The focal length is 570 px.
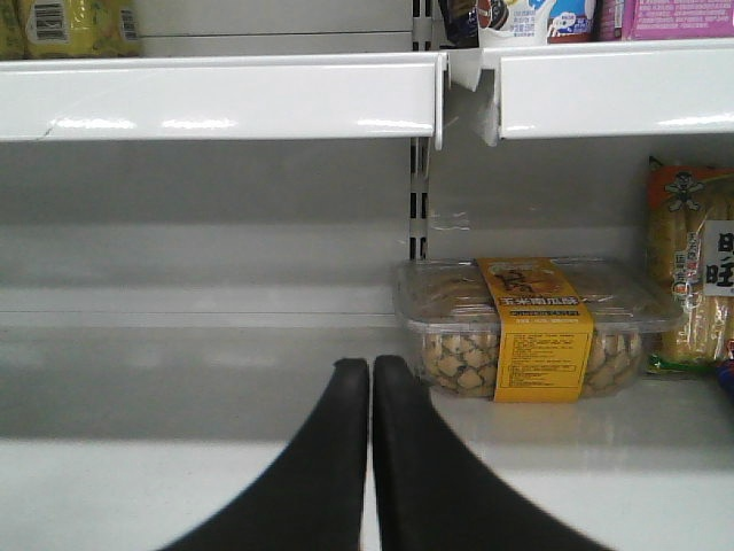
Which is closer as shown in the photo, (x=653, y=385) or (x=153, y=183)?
(x=653, y=385)

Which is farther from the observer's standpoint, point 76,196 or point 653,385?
point 76,196

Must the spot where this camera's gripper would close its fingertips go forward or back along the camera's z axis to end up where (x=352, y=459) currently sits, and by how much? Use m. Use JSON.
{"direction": "back", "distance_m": 0.042}

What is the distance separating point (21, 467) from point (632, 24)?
519 mm

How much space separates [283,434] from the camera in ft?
1.571

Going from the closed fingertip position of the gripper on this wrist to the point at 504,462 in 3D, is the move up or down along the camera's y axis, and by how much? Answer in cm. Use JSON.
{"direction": "down", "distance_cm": 12.8}

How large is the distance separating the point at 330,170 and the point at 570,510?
37.7 centimetres

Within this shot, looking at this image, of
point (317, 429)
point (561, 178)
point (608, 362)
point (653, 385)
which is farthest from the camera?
point (561, 178)

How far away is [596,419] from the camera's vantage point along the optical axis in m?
0.484

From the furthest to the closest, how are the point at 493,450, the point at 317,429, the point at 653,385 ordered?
the point at 653,385, the point at 493,450, the point at 317,429

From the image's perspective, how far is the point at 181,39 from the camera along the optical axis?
55.5 cm

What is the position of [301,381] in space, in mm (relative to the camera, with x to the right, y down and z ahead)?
(-64, 123, 554)

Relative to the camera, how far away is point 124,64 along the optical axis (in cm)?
22.9

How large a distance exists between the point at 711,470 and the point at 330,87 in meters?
0.404

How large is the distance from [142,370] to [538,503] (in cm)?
39.8

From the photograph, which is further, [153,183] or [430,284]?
[153,183]

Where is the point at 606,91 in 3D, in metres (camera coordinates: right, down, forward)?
(0.082, -0.057, 0.197)

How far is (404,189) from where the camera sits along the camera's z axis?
1.958 feet

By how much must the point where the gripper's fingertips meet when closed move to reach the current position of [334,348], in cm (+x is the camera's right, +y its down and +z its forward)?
(-3.5, 7.0, 49.2)

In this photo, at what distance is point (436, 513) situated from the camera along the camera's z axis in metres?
0.065

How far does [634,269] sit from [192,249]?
46.5 centimetres

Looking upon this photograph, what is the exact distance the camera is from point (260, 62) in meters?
0.223

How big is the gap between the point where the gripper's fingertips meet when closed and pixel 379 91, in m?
0.138

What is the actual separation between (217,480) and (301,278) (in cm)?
25.5

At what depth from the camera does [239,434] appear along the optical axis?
0.480 m

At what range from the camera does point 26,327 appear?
68.0 centimetres

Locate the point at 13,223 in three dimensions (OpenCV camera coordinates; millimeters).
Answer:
(-394, -37, 638)
